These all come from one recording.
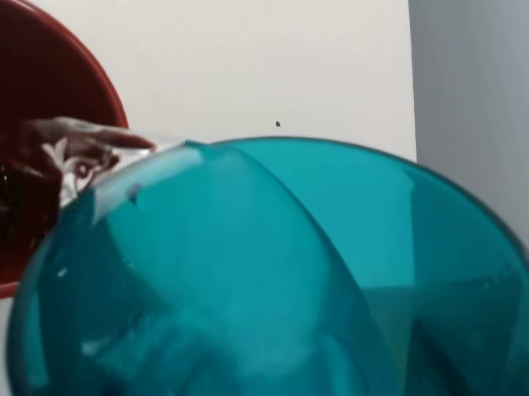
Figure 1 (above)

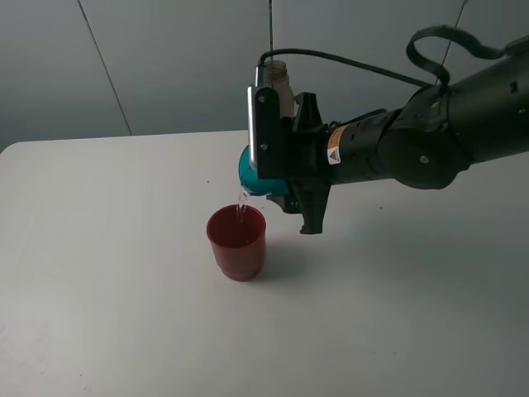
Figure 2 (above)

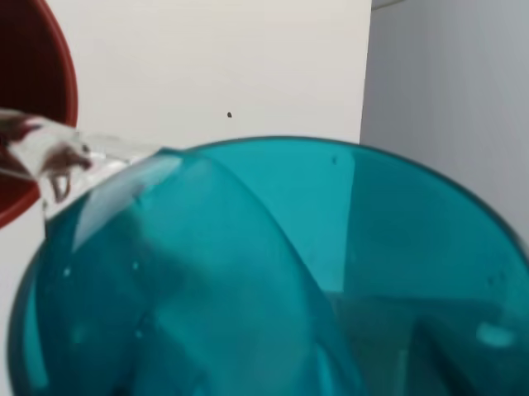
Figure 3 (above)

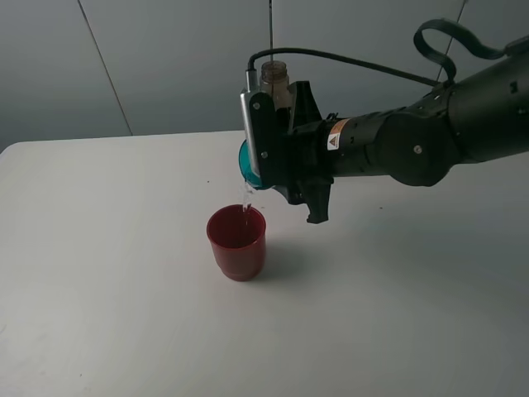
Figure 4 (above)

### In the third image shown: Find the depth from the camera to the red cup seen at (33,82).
Roughly 5.9 inches from the viewpoint.

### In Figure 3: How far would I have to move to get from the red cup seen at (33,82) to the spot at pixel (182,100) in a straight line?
Best guess: 5.0 inches.

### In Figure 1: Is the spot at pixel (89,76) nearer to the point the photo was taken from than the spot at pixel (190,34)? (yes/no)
yes

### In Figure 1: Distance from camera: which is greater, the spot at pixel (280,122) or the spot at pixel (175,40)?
The spot at pixel (280,122) is the farther one.

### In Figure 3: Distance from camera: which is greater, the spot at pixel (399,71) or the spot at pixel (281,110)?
The spot at pixel (399,71), I'd say.

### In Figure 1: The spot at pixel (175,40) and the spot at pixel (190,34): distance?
The distance is about 0.4 inches.

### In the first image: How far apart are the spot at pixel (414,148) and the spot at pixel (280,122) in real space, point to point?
Just about 5.5 inches.

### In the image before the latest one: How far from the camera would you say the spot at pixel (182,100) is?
Close to 10.7 inches.

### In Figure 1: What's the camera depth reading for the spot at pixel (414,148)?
Somewhere near 15.5 inches.

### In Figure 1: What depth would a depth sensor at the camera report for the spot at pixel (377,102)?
Around 14.5 inches.

